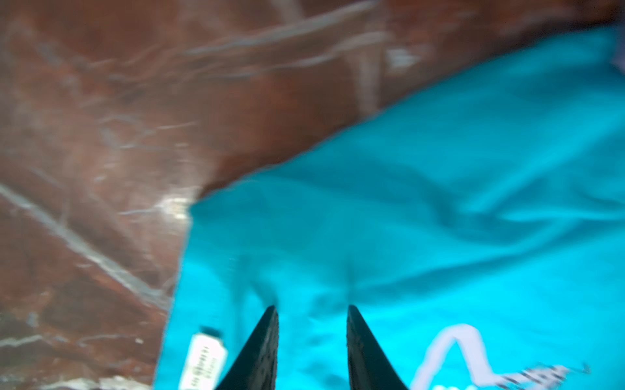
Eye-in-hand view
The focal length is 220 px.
Input: The point at (166, 264) is how far from the camera, in mm? Just the number.
Output: 88
Input: Verify: the point at (383, 37) has smaller depth from the camera than the point at (110, 278). (yes/no)
Output: Yes.
Input: Estimate depth: the point at (413, 336). (in mm) Just the number.
Output: 118
Input: How much distance separates the camera from the point at (167, 53), in mm? Just the number.
Output: 61
Input: Between the point at (110, 278) and the point at (383, 37), how far is it, in mm? Just the number.
Output: 129
